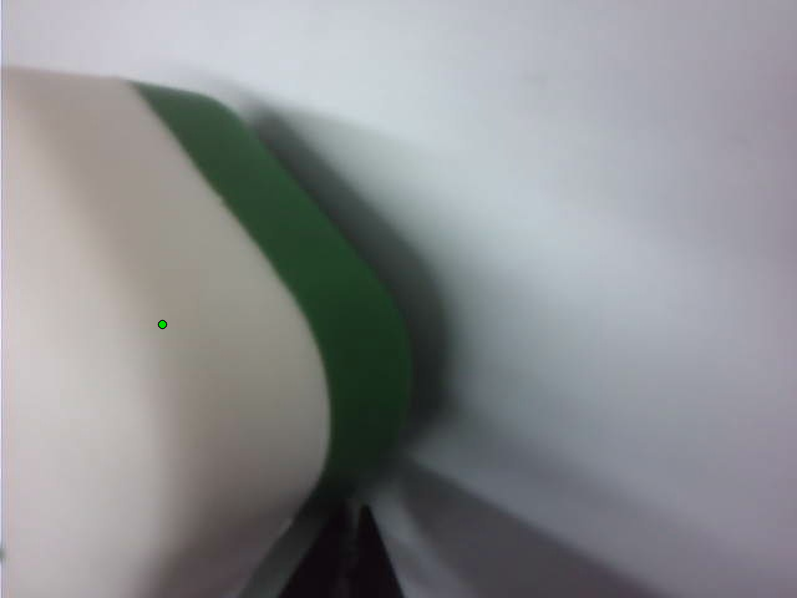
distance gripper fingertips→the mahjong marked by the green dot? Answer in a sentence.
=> The distance from the fingertips to the mahjong marked by the green dot is 4.6 centimeters.
